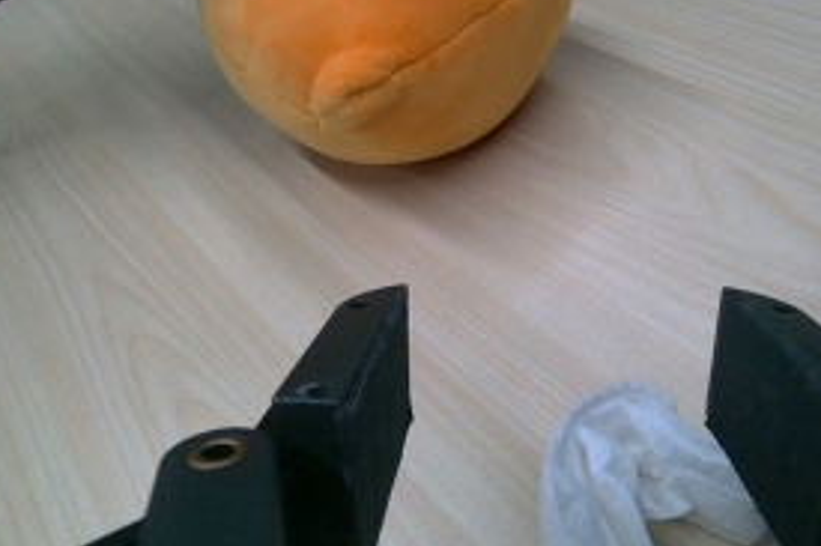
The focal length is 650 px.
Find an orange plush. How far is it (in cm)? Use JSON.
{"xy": [380, 28], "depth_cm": 19.0}
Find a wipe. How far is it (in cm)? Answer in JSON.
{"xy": [637, 466], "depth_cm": 14.7}
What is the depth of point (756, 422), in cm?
8.8
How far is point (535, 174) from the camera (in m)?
0.245
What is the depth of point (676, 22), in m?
0.288
